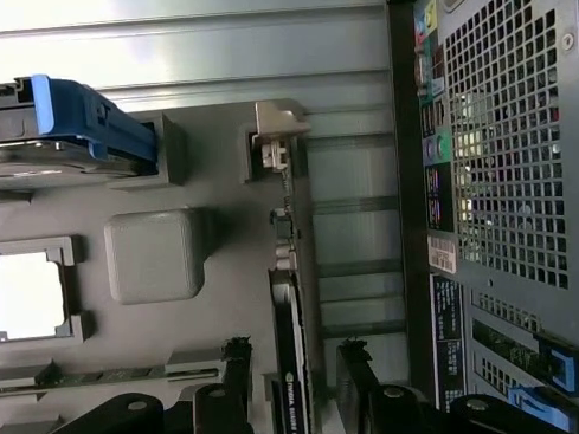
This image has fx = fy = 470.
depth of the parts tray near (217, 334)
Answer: Around 289 mm.
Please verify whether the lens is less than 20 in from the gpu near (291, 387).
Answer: Yes
